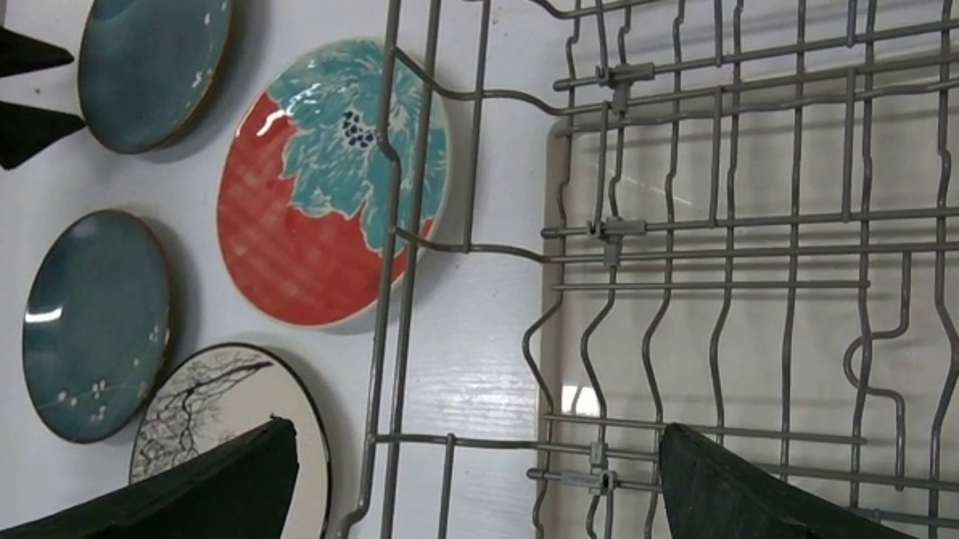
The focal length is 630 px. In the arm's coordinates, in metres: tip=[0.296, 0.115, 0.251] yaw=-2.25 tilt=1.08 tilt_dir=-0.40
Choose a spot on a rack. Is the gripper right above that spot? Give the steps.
Rack: at (728, 263)
Going straight down, the gripper lands at: (664, 444)
Offset right in the picture ~ 0.036 m
Offset up in the picture ~ 0.088 m
Picture right, in the arm's axes = (cos(yaw), sin(yaw)) = (cos(-2.25), sin(-2.25)) = (-0.628, -0.778)
Picture up, in the arm's axes = (-sin(yaw), cos(yaw)) = (0.778, -0.628)
Move = offset right * picture right + offset up * picture up = 0.036 * (-0.628, -0.778) + 0.088 * (0.778, -0.628) = (0.046, -0.083) m
Goal = tip + move = (0.296, 0.115) + (0.046, -0.083) = (0.342, 0.032) m
Length of the move = sqrt(0.046**2 + (-0.083)**2) = 0.095 m
Lined up (within 0.02 m)? 0.095 >= 0.02, so no
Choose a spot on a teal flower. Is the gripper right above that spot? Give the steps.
Teal flower: at (330, 94)
Going straight down, the gripper lands at: (664, 444)
Offset right in the picture ~ -0.247 m
Offset up in the picture ~ 0.265 m
Picture right, in the arm's axes = (cos(yaw), sin(yaw)) = (cos(-2.25), sin(-2.25)) = (-0.628, -0.778)
Picture up, in the arm's axes = (-sin(yaw), cos(yaw)) = (0.778, -0.628)
Move = offset right * picture right + offset up * picture up = -0.247 * (-0.628, -0.778) + 0.265 * (0.778, -0.628) = (0.361, 0.026) m
Goal = tip + move = (0.296, 0.115) + (0.361, 0.026) = (0.657, 0.141) m
Length of the move = sqrt(0.361**2 + 0.026**2) = 0.362 m
Lined up (within 0.02 m)? 0.362 >= 0.02, so no
